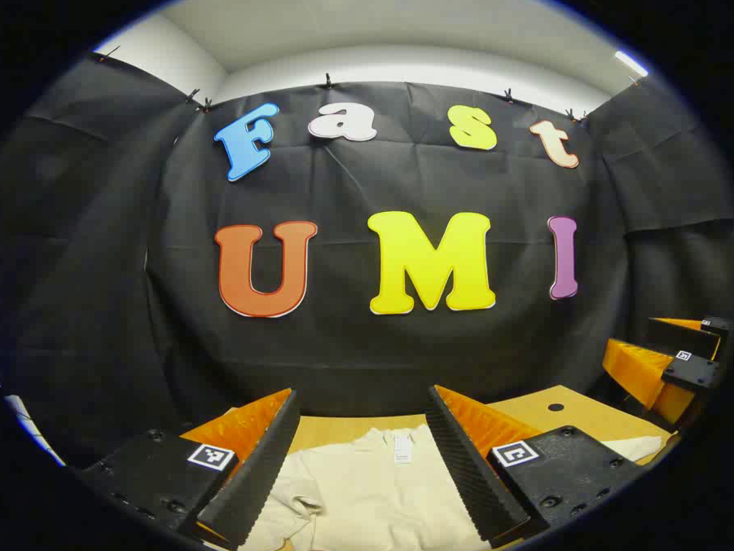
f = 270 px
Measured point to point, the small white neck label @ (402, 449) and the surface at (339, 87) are 127.4 cm apart.
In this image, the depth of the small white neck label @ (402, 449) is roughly 43.5 cm.
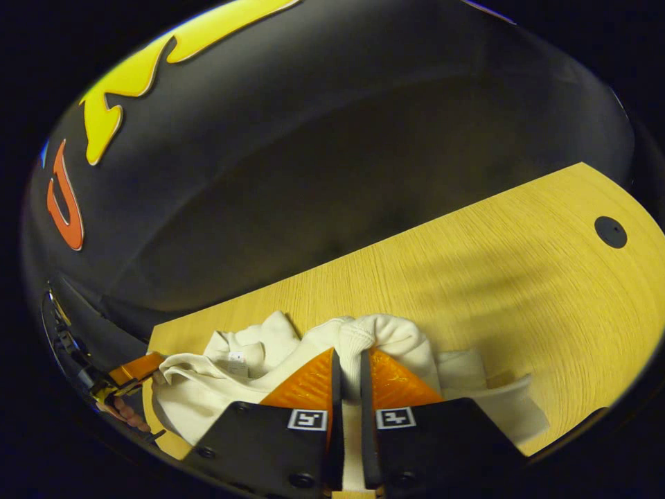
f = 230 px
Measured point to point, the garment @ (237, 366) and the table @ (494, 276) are 29.5 cm apart.
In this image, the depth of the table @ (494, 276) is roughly 16.0 cm.
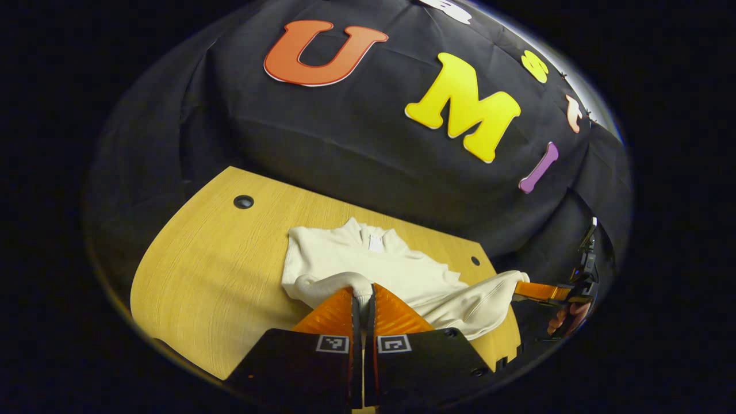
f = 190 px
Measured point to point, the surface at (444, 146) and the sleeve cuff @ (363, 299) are 48.9 cm apart.
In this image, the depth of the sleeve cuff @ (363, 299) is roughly 11.6 cm.
